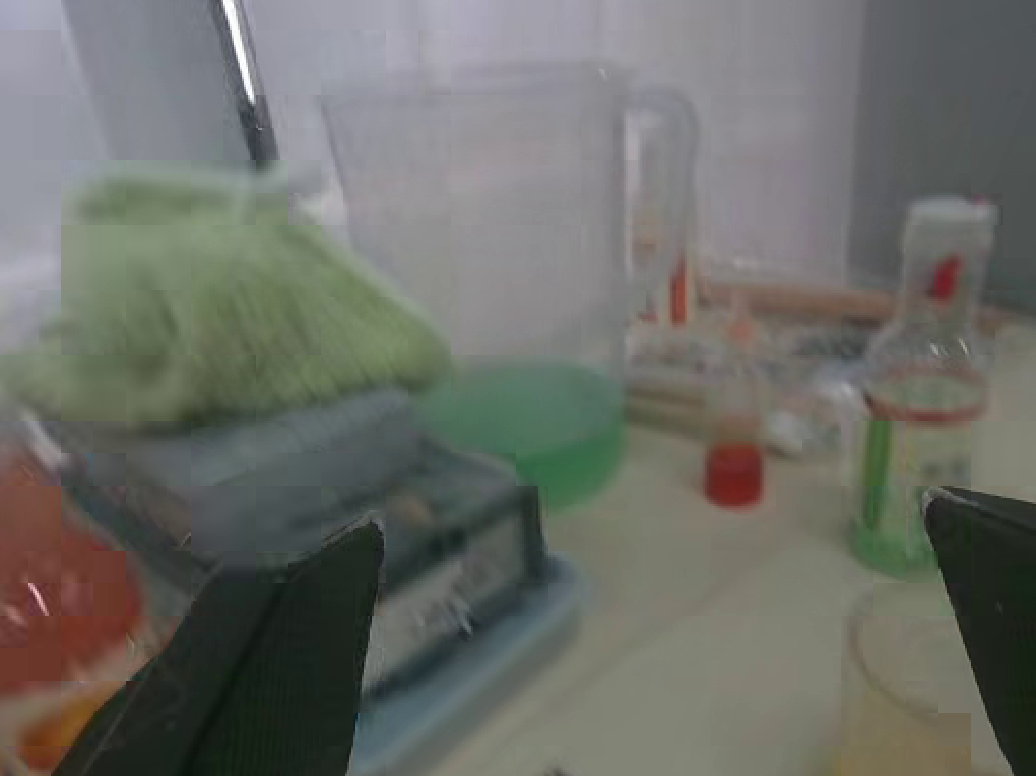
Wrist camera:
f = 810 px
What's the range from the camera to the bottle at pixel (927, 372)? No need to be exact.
15 inches
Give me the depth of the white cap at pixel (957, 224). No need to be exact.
14 inches
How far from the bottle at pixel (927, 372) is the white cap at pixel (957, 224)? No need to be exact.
3 inches
